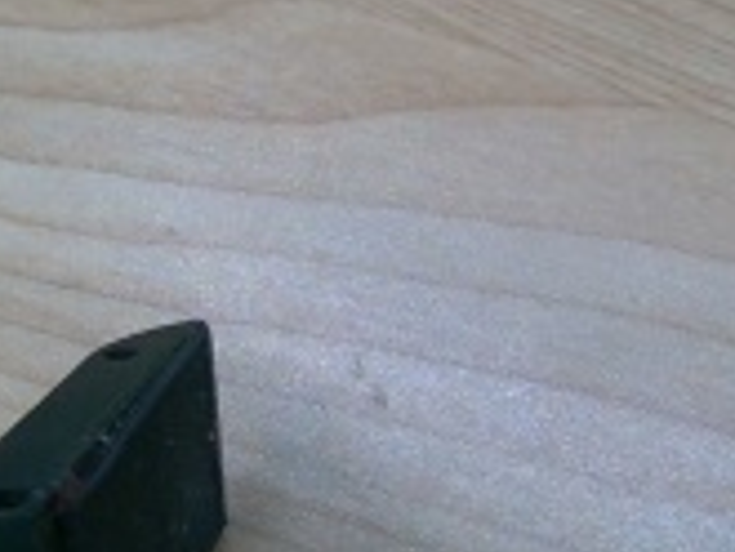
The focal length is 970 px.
| the spot at (434,233) range from camera | 122 mm |
| distance from camera to the spot at (122,531) | 71 mm |
| the spot at (438,149) z distance from camera | 129 mm |
| depth to the spot at (625,469) | 102 mm |
| lens-to-spot at (550,2) distance | 141 mm |
